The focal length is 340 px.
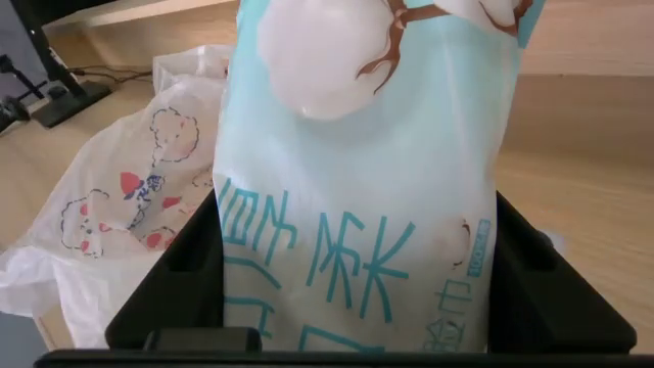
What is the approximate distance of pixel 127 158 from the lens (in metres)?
0.369

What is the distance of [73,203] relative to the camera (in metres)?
0.329

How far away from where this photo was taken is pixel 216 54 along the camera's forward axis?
0.381 m
